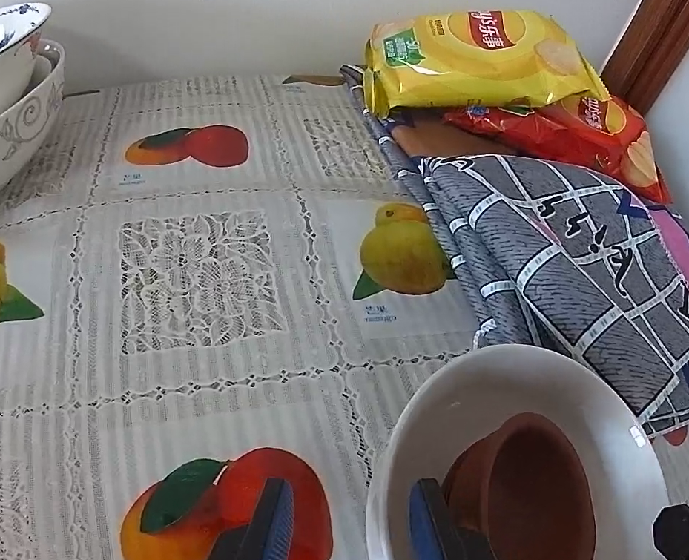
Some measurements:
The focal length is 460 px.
Input: Tell me how much more distant the surface at (180,53) is than the surface at (193,271).
Output: 12.9 centimetres.
Input: Tell me how much more distant the surface at (253,135) is than the surface at (553,305).
Output: 11.8 centimetres.
Input: Tell me how much more distant the surface at (97,69) is than the surface at (687,440).
Output: 10.7 centimetres.
Input: Would you say the surface at (380,341) lies more than 9 centimetres from where the camera is? Yes or no?
Output: Yes.
Input: If I drew a straight line from the surface at (253,135) to the surface at (193,271), how long would it be?
Output: 13.4 centimetres.
Input: Between the surface at (553,305) and the surface at (380,341), how far is it?
Output: 8.5 centimetres.
